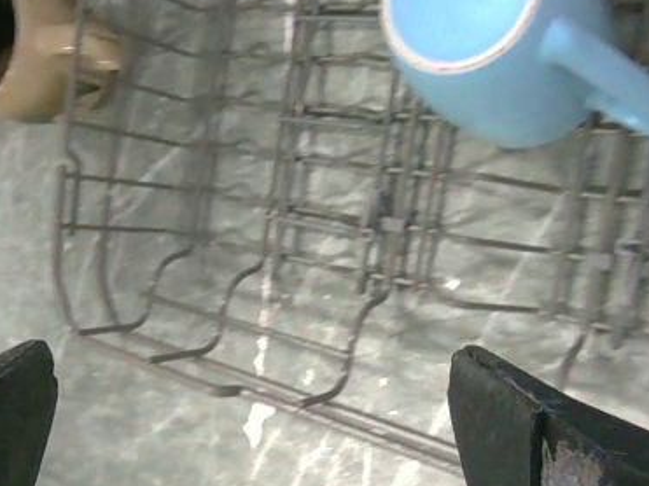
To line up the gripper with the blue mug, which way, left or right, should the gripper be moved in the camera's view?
Right
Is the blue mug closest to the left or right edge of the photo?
Right
